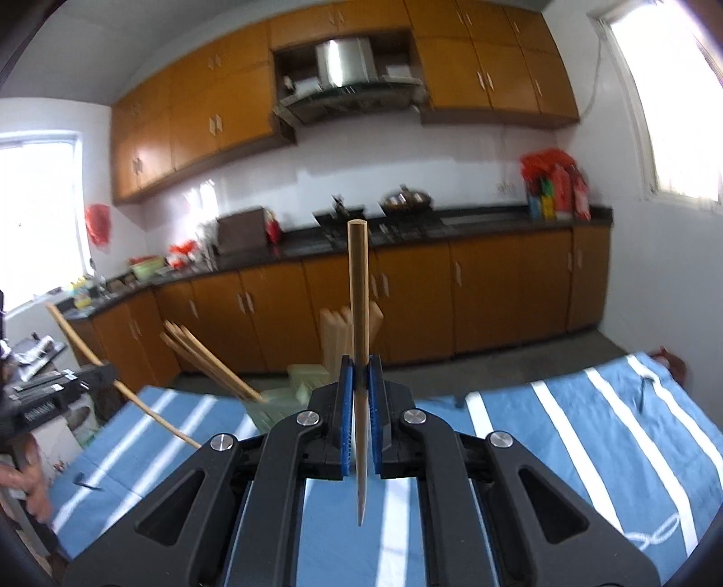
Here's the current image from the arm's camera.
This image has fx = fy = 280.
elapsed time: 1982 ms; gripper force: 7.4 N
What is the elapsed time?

The elapsed time is 1982 ms.

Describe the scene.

A gripper holds a thin wooden stick above a table covered in blue and white striped cloth, with more sticks in a container behind it. Another gripper at the left also holds a stick. In the background are brown cabinets, a dark countertop with a stove, and a range hood.

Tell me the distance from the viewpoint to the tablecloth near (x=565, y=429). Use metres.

0.30 m

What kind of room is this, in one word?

Kitchen

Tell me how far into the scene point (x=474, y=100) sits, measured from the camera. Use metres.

1.24 m

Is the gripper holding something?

Yes, the gripper is holding a thin wooden stick upright.

